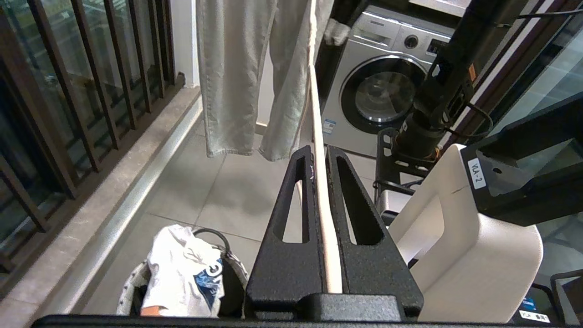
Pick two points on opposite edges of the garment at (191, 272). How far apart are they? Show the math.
Actual span ≈ 20.9 cm
Edge pixels: (149, 268), (221, 275)
Apparent span = √((221 - 149)² + (275 - 268)²) = 72 px
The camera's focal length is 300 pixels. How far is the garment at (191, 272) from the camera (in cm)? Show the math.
Depth = focal length × actual span / apparent span = 300 × 20.9 / 72 = 87.1 cm
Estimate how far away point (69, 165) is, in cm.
95.0
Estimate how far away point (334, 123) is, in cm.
178.2
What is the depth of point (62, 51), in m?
0.808
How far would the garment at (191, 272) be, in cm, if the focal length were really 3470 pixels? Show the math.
Depth = focal length × actual span / apparent span = 3470 × 20.9 / 72 = 1007.3 cm
